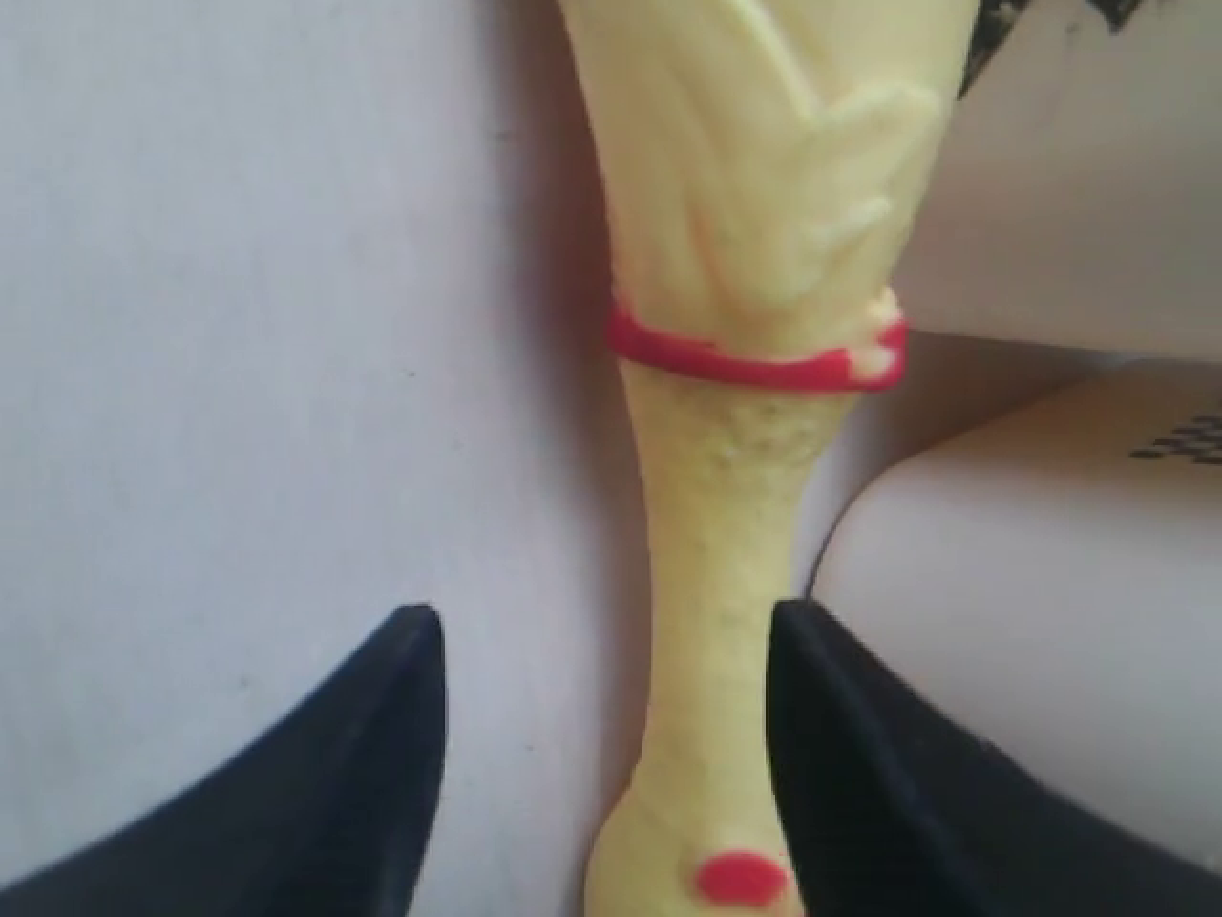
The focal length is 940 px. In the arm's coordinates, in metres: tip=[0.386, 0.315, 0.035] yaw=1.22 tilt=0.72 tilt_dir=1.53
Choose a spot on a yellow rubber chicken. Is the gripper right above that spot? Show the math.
Yellow rubber chicken: at (770, 132)
Spot straight below the gripper: (418, 574)
Gap right in the picture ≈ 0.015 m
Gap up in the picture ≈ 0.066 m
Picture right, in the arm's axes = (cos(yaw), sin(yaw)) = (cos(1.22), sin(1.22)) = (0.344, 0.939)
Picture up, in the arm's axes = (-sin(yaw), cos(yaw)) = (-0.939, 0.344)
Move = gap right × picture right + gap up × picture up = 0.015 × (0.344, 0.939) + 0.066 × (-0.939, 0.344) = (-0.057, 0.037) m
New position = tip + move = (0.386, 0.315) + (-0.057, 0.037) = (0.329, 0.352) m
Length of the move = √((-0.057)² + 0.037²) = 0.068 m
Lined up (within 0.02 m)? 0.068 ≥ 0.02, so no
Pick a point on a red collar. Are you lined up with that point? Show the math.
Red collar: at (825, 373)
Spot straight below the gripper: (418, 574)
Gap right in the picture ≈ 0.036 m
Gap up in the picture ≈ 0.036 m
Picture right, in the arm's axes = (cos(yaw), sin(yaw)) = (cos(1.22), sin(1.22)) = (0.344, 0.939)
Picture up, in the arm's axes = (-sin(yaw), cos(yaw)) = (-0.939, 0.344)
Move = gap right × picture right + gap up × picture up = 0.036 × (0.344, 0.939) + 0.036 × (-0.939, 0.344) = (-0.021, 0.046) m
New position = tip + move = (0.386, 0.315) + (-0.021, 0.046) = (0.365, 0.361) m
Length of the move = √((-0.021)² + 0.046²) = 0.051 m
Lined up (within 0.02 m)? 0.051 ≥ 0.02, so no
